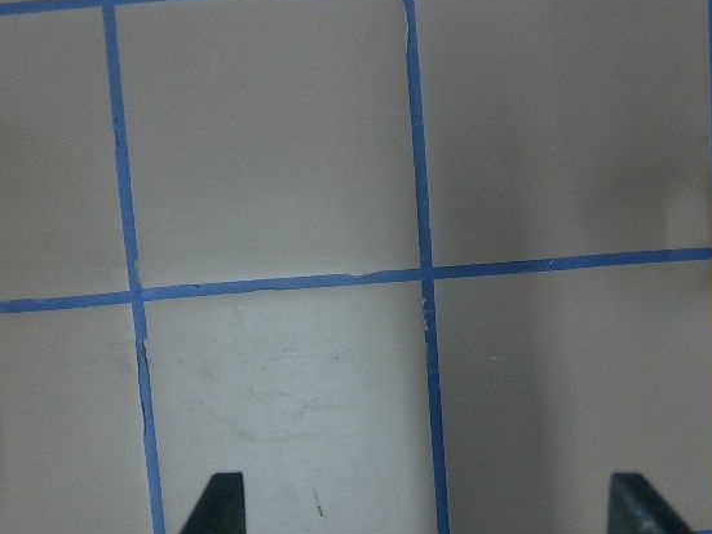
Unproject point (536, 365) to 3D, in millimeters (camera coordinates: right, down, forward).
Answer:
(148, 81, 485)

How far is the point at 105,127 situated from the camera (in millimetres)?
485

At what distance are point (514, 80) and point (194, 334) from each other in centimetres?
32.9

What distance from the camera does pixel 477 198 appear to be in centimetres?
47.8

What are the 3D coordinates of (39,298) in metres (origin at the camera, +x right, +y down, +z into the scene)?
(-0.258, 0.025, 0.497)

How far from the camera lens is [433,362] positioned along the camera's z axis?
0.488 m

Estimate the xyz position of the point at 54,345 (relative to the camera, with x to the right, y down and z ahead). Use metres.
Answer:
(-0.247, 0.065, 0.500)

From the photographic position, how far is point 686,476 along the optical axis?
48.8cm

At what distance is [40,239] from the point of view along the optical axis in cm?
49.4

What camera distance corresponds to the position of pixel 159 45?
0.479 meters

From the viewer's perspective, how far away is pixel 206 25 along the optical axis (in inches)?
18.76

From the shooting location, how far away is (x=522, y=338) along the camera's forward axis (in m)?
0.484

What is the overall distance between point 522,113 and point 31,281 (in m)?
0.420

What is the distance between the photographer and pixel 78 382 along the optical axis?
50.1cm

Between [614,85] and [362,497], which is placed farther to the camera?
[362,497]

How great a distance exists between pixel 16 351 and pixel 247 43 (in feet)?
1.031

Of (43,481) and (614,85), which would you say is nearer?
(614,85)

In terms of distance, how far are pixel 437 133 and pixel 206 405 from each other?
0.291 metres

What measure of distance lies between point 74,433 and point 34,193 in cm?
20.0

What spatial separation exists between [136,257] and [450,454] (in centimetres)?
30.4

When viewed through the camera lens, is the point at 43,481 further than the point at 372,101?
Yes
